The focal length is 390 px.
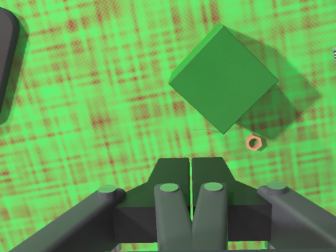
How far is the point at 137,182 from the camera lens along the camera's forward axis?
276 millimetres

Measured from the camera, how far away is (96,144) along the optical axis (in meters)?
0.270

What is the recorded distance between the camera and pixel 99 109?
0.263 m

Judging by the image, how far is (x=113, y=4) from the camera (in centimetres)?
24.3

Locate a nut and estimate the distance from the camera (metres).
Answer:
(255,146), 0.260 metres

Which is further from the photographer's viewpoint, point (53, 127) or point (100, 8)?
point (53, 127)

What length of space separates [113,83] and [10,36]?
69 millimetres

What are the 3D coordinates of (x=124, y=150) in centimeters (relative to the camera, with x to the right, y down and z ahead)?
(-3.0, 1.7, 27.0)

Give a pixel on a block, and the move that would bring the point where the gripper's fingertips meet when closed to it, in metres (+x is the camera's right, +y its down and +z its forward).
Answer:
[221, 78], offset (0.022, -0.040, 0.087)

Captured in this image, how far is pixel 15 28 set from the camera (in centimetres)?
24.4

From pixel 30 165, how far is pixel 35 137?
0.021m

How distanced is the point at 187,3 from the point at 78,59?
0.078m

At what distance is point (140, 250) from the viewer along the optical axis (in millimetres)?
291

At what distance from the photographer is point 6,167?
0.279 m

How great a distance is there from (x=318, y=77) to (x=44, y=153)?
0.191 m

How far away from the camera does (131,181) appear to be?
276 millimetres

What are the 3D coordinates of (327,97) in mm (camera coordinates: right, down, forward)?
(104, -18, 251)
